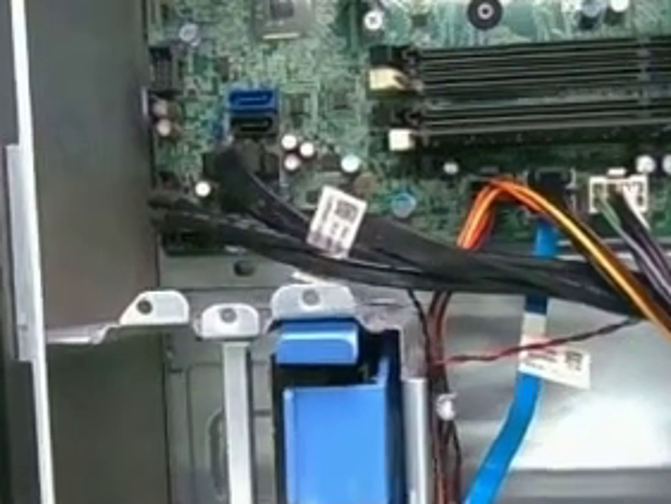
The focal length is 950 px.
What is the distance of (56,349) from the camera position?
0.20m

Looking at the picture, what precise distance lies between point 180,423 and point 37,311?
0.17m

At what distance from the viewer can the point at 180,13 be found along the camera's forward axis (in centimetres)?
35.0

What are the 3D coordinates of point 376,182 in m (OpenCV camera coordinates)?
(0.014, -0.024, 0.338)

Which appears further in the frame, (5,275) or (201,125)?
(201,125)

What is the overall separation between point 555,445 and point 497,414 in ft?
0.08

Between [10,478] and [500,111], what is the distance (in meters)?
0.20

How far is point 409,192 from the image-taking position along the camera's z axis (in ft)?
1.10

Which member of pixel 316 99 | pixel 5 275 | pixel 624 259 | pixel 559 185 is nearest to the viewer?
pixel 5 275

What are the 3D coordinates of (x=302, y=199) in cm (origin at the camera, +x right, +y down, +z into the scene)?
(-1.2, -1.8, 34.0)

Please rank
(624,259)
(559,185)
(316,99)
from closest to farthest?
(624,259), (559,185), (316,99)

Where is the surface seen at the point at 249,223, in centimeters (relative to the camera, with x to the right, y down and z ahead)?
(-2.7, -0.8, 29.7)

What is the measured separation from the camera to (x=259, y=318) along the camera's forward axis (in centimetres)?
20.0

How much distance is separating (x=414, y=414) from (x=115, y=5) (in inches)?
7.09

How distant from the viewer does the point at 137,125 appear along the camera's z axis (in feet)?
1.08

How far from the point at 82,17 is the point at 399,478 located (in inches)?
6.42

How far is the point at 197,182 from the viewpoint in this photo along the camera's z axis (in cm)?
34.2

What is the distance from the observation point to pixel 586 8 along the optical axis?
0.33m

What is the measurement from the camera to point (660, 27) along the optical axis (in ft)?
1.08

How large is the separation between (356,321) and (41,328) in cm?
6.6

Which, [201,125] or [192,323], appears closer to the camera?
[192,323]

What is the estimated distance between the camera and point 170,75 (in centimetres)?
34.5

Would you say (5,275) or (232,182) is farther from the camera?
(232,182)
